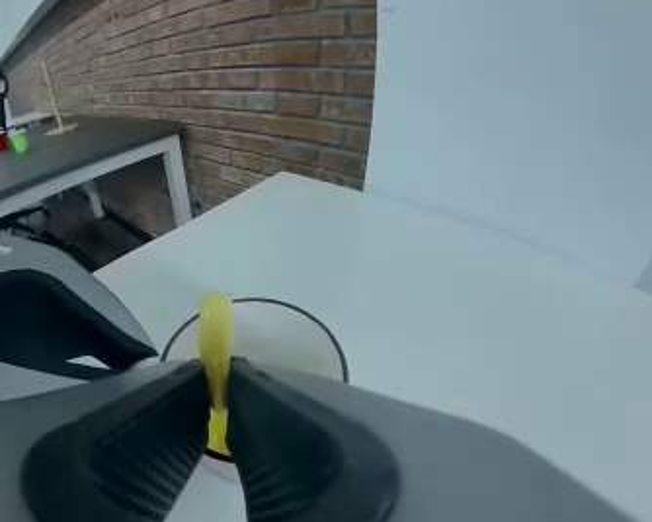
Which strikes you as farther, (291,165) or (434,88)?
(291,165)

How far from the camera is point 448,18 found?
0.335m

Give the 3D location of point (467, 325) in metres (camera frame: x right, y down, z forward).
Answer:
(0.125, 0.057, 0.269)

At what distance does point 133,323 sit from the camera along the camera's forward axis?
0.430 feet

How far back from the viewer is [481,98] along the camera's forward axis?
0.378 meters

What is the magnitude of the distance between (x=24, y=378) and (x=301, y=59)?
2.165 ft

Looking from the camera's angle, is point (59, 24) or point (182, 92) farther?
point (59, 24)

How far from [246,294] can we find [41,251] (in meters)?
0.185

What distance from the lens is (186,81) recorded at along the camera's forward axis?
70.2 cm

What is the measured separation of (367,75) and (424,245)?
1.149 ft

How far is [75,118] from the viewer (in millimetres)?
1053

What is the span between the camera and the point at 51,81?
117.6cm

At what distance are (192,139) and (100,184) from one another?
121.9cm

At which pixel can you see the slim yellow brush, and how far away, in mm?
[213, 366], 98 mm

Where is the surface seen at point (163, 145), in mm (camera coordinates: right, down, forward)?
(-524, -381, 823)

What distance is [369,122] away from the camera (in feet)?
1.825

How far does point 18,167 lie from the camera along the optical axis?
531mm

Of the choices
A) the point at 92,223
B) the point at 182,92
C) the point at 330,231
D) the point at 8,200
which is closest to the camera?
the point at 330,231
